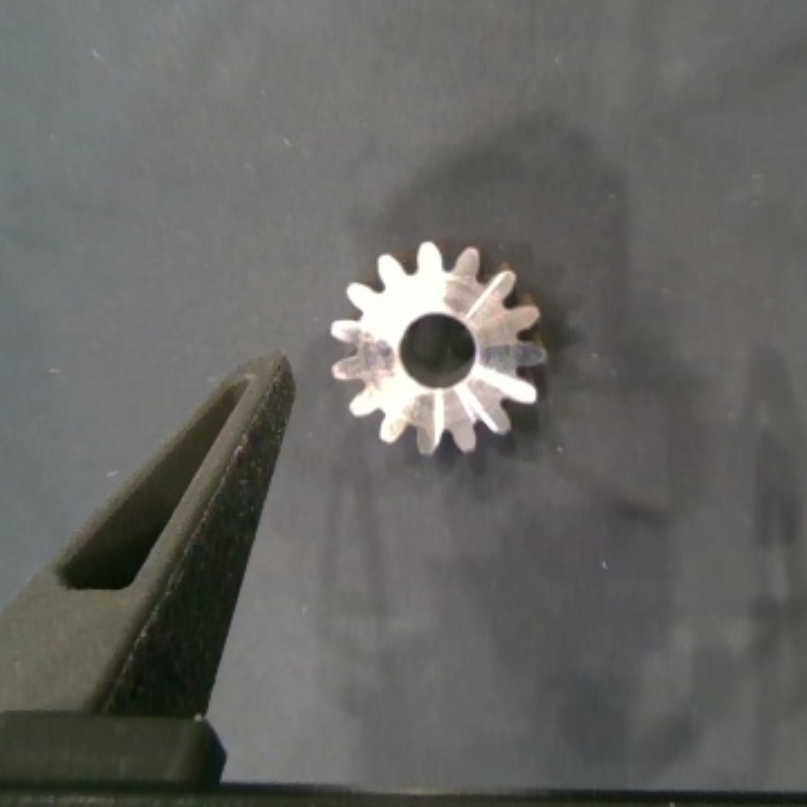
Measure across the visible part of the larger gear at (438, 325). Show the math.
True span ≈ 4.3 cm
Endpoints: (438, 249), (438, 444)
Span in pixels = 444 − 249 = 195 px
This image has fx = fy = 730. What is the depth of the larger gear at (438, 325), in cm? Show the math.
Depth = focal length × true span / span in pixels = 730 × 4.3 / 195 = 16.1 cm
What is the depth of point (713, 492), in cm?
18.4
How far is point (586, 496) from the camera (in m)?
0.184
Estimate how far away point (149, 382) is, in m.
0.174
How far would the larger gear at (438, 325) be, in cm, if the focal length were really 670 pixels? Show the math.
Depth = focal length × true span / span in pixels = 670 × 4.3 / 195 = 14.8 cm
